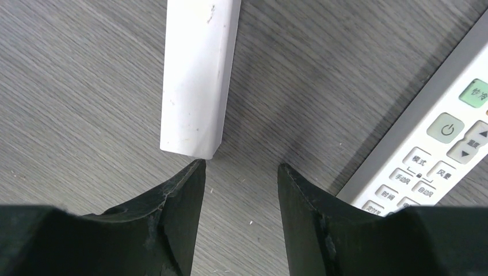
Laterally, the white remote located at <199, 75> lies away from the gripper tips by 0.7 in to the left.
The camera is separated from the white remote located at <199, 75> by 4.5 in.
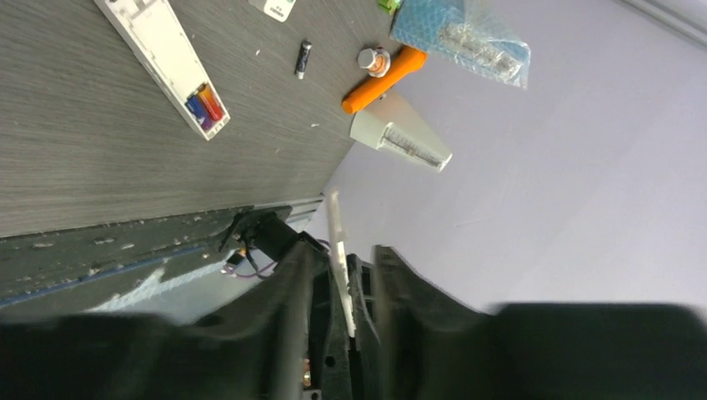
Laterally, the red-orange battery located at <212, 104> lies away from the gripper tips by 4.3 in to the left.
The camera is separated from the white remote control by 8.6 in.
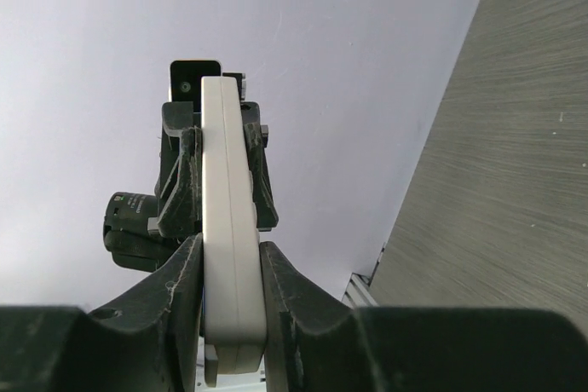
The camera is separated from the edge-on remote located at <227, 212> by 5.3 in.
